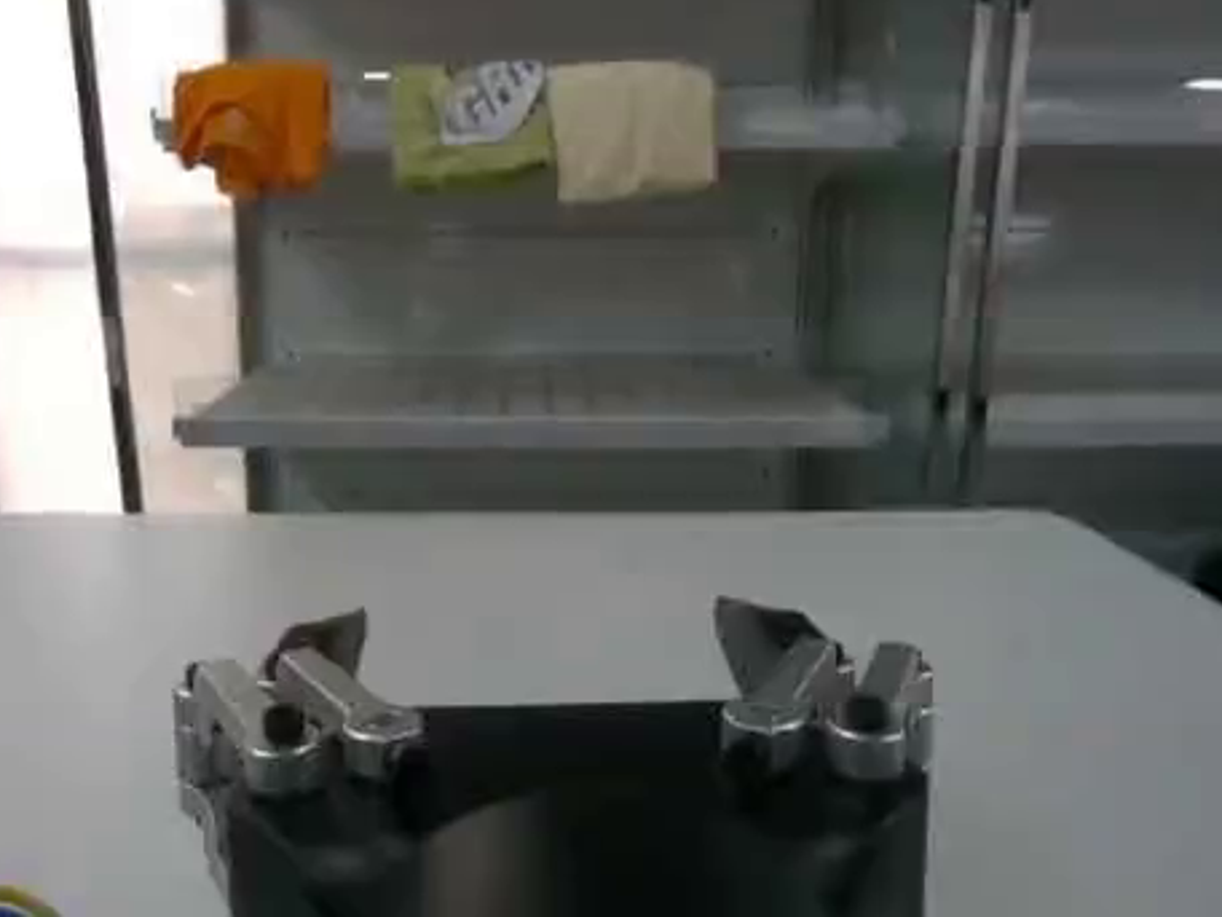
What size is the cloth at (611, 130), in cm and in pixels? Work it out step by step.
Actual size ~ 18.3 cm
Edges: (555, 135), (712, 123)
Size in the image = sqrt((712 - 555)**2 + (135 - 123)**2) = 157 px
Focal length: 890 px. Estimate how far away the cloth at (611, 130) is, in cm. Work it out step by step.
Depth = focal length * actual size / size in the image = 890 * 18.3 / 157 = 103.7 cm
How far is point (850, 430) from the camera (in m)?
1.10
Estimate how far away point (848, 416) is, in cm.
111.3
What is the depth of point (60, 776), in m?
0.31
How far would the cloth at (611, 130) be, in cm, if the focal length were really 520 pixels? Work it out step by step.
Depth = focal length * actual size / size in the image = 520 * 18.3 / 157 = 60.6 cm
